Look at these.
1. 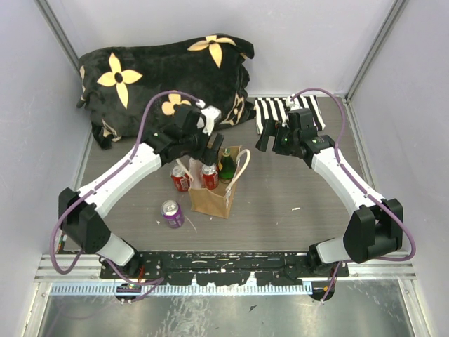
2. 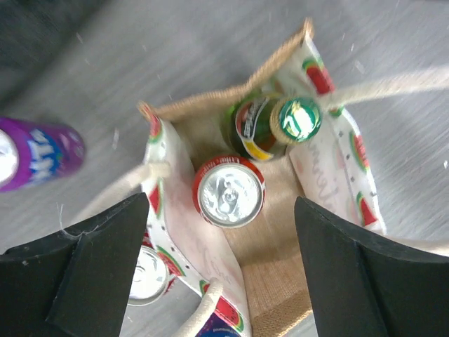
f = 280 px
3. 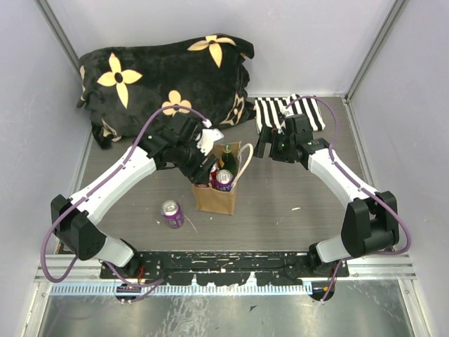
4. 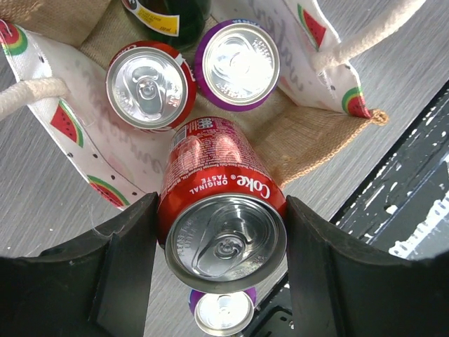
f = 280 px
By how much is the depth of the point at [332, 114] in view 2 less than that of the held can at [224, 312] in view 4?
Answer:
4.1 cm
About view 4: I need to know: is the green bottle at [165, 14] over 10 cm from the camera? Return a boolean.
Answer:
true
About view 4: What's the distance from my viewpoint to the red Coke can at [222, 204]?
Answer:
11.2 cm
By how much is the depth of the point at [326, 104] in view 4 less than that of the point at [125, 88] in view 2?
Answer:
11.4 cm
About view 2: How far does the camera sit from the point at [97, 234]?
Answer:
9.1 cm
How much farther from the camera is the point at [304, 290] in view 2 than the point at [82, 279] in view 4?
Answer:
15.3 cm
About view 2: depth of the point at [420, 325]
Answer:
6.0 cm
